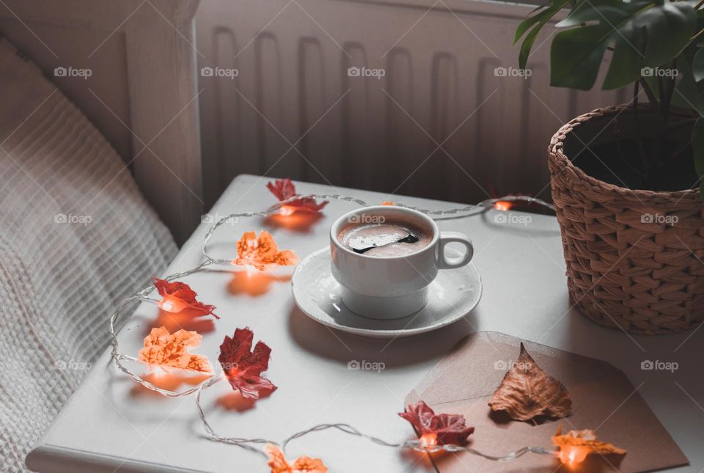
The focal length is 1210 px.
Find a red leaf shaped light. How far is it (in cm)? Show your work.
Position in the image: (437, 424)
Edges: (400, 412), (467, 436)
Span in the image = sqrt((467 - 400)^2 + (436 - 412)^2) = 71 px
True span: about 5.0 cm
Distance from the camera = focal length * true span / span in the image = 1210 * 5.0 / 71 = 85.2 cm
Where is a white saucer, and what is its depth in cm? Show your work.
Position in the image: (339, 317)
Edges: (294, 296), (477, 303)
Span in the image = sqrt((477 - 294)^2 + (303 - 296)^2) = 183 px
True span: about 14.7 cm
Distance from the camera = focal length * true span / span in the image = 1210 * 14.7 / 183 = 97.2 cm
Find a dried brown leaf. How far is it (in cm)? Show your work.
Position in the image: (530, 391)
Edges: (501, 383), (571, 405)
Span in the image = sqrt((571 - 501)^2 + (405 - 383)^2) = 73 px
True span: about 5.3 cm
Distance from the camera = focal length * true span / span in the image = 1210 * 5.3 / 73 = 87.8 cm
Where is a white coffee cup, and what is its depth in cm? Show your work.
Position in the image: (391, 271)
Edges: (337, 280), (471, 242)
Span in the image = sqrt((471 - 337)^2 + (280 - 242)^2) = 139 px
True span: about 10.8 cm
Distance from the camera = focal length * true span / span in the image = 1210 * 10.8 / 139 = 94.0 cm
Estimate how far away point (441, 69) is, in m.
1.26
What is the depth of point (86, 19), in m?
1.19
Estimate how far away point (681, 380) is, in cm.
90.0
